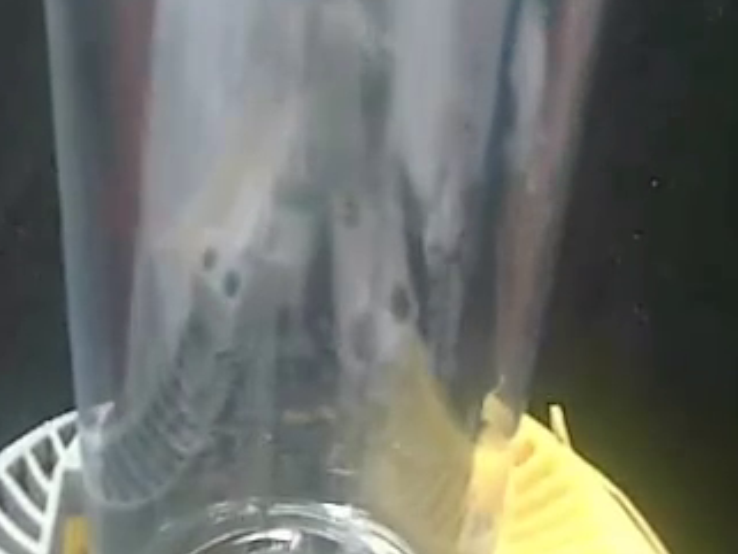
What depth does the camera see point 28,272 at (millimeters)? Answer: 263 mm.
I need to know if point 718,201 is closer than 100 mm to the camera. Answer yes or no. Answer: No
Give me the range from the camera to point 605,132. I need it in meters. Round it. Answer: Roughly 0.25 m from the viewpoint.
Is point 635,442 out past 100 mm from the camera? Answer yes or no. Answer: Yes
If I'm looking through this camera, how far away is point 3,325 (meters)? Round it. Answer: Roughly 0.26 m.
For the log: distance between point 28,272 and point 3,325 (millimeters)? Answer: Around 15 mm, point to point.
